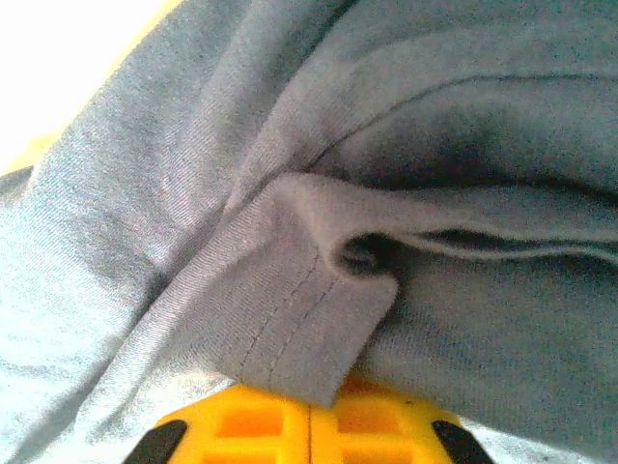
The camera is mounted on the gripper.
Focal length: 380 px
The plain slate-blue cloth t-shirt at (193, 242) nearer to the lens than pixel (307, 330)? Return a boolean.
False
Compute the norm of the vector from the plain slate-blue cloth t-shirt at (193, 242) to pixel (307, 330). Use mm. A rough figure will do.
52 mm.
How far does pixel (251, 214) lie from the point of view of this shot in mm? A rough figure will do.
80 mm.
